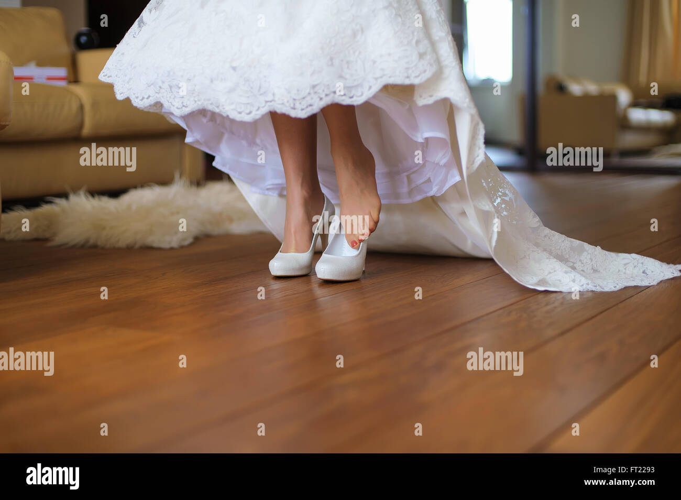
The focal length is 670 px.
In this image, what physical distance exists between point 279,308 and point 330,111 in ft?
1.26

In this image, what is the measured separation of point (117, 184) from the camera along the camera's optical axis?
8.77 ft

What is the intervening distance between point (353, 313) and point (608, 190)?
2464 mm

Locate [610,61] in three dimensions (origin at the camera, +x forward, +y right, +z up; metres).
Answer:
(4.22, 1.71, 1.19)

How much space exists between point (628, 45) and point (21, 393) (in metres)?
3.97

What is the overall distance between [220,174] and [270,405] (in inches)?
153

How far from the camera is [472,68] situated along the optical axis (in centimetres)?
684

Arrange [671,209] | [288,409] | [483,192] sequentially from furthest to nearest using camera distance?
[671,209], [483,192], [288,409]

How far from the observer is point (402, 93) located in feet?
3.73

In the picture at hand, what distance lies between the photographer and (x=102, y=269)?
1454 mm

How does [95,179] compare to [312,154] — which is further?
[95,179]

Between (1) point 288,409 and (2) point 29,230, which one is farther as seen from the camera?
(2) point 29,230

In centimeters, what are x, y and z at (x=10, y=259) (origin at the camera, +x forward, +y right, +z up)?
(158, -78, -2)

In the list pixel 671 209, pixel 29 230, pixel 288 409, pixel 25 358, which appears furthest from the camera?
pixel 671 209

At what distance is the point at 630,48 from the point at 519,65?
3.55m

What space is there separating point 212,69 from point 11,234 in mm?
1074

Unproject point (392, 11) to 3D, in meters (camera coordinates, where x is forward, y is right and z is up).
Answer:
(1.06, 0.08, 0.38)

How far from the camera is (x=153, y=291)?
4.01ft

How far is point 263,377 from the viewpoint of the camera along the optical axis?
0.76 meters

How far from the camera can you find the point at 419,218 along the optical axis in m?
1.46

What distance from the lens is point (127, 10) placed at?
4.47 m

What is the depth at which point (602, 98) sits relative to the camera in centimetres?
440

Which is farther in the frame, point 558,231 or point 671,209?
point 671,209
